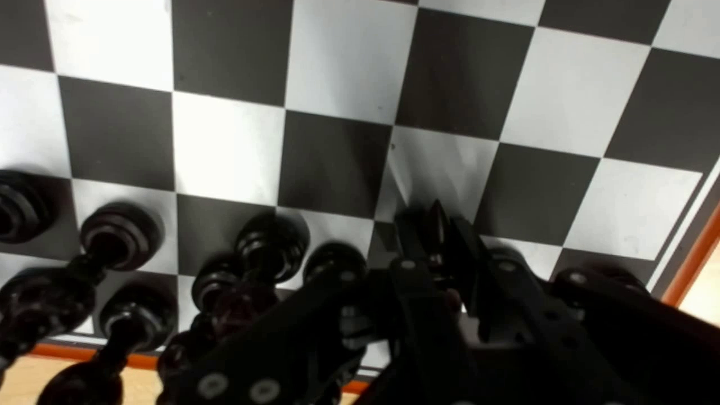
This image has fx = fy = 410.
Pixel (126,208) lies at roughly 162 mm from the camera.
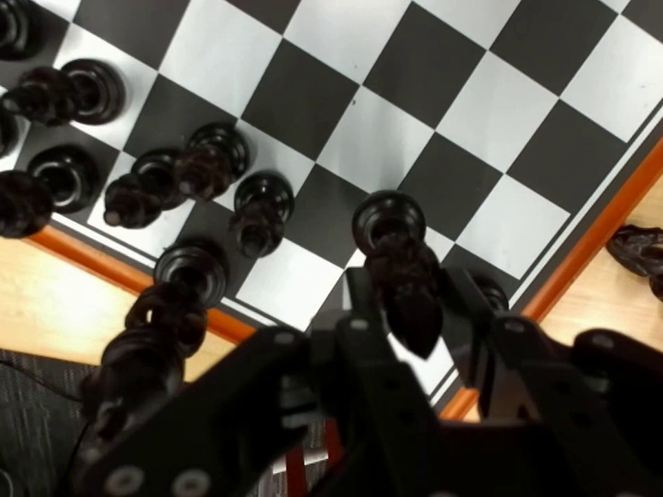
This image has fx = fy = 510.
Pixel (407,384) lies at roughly 97 mm from the camera.
